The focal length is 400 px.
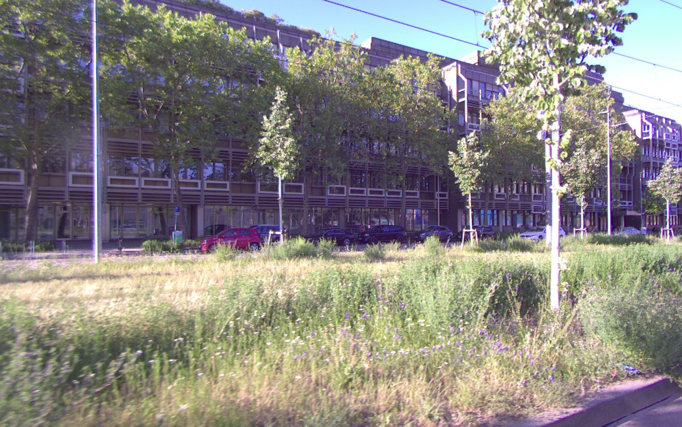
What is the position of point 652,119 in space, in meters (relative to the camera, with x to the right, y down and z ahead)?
(58.44, -16.81, 73.32)

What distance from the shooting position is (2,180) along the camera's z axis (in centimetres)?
2978

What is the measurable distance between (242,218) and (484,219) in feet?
91.9

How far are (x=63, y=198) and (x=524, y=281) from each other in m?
35.1

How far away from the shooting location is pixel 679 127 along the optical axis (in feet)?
255

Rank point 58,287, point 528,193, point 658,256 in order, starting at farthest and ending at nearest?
point 528,193 > point 658,256 > point 58,287

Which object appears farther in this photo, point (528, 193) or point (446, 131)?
point (528, 193)

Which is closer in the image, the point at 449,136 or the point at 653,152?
the point at 449,136

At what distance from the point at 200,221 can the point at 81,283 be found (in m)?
30.2

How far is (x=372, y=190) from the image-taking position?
46473mm

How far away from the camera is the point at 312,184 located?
141 ft

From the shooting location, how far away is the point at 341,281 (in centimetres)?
591

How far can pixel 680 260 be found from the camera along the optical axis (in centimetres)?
897

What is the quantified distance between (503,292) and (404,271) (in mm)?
1379

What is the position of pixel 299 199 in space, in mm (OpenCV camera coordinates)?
(-4271, -1355, 41025)

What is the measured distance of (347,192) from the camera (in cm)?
4347

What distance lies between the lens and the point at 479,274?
5527 millimetres

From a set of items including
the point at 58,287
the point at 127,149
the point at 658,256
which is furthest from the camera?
the point at 127,149

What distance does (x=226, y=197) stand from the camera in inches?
1475

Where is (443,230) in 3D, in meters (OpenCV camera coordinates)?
(10.08, 1.62, 38.87)

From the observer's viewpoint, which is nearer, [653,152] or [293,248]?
[293,248]

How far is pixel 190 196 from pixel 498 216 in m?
38.5

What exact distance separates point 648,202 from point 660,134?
2355 cm
